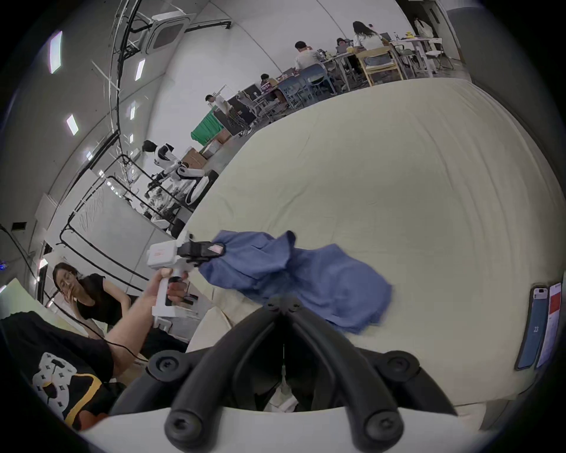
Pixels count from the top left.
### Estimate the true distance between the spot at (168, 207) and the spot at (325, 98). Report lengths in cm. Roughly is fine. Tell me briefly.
Going straight from the spot at (168, 207) to the spot at (325, 98) covers 476 centimeters.

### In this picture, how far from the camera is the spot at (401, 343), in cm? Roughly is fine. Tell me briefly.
The z-distance from the camera to the spot at (401, 343) is 18 centimeters.

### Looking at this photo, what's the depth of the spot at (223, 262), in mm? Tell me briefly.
The range from the camera to the spot at (223, 262) is 372 millimeters.

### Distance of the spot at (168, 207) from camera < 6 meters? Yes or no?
Yes

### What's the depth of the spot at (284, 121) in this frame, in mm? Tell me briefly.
Seen from the camera, the spot at (284, 121) lies at a depth of 1253 millimeters.

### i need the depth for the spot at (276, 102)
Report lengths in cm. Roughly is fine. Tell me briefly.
Seen from the camera, the spot at (276, 102) lies at a depth of 324 centimeters.

